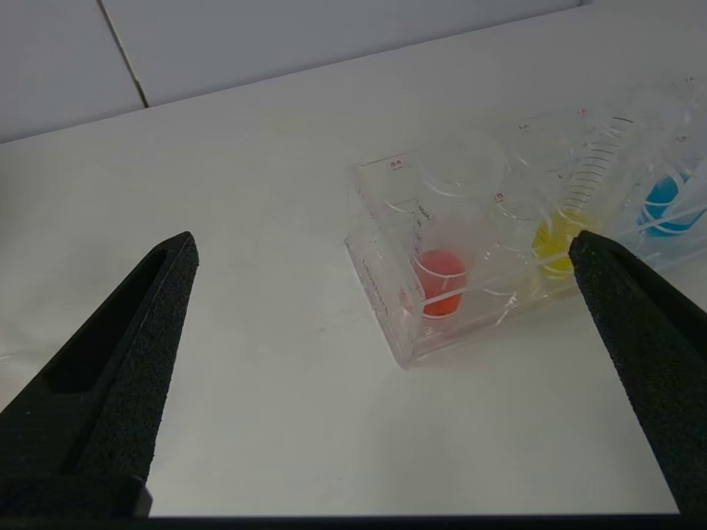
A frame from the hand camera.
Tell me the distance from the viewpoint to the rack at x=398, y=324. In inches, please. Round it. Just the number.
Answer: 10
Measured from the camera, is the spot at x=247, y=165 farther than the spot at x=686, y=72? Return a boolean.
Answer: False
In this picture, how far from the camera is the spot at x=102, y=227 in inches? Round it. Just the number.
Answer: 12
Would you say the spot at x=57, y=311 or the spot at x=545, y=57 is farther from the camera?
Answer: spot at x=545, y=57
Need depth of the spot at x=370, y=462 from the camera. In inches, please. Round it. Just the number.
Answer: 9
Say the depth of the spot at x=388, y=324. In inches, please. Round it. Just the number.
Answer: 11
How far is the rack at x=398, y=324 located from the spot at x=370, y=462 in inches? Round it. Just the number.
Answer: 3
